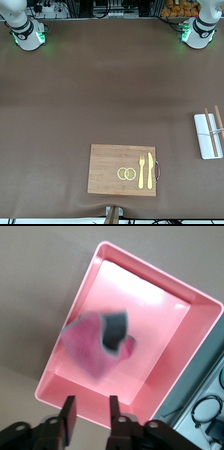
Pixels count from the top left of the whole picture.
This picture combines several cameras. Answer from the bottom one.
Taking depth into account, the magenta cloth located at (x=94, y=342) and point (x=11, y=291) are 23.6 centimeters apart.
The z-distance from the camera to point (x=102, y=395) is 45.3 centimeters.
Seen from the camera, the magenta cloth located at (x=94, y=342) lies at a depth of 30.7 centimeters.
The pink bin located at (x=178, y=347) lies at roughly 38.4 centimeters from the camera.
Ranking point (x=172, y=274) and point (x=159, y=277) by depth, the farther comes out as point (x=172, y=274).
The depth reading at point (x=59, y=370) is 43.9 centimeters.
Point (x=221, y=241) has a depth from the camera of 37.4 centimeters.
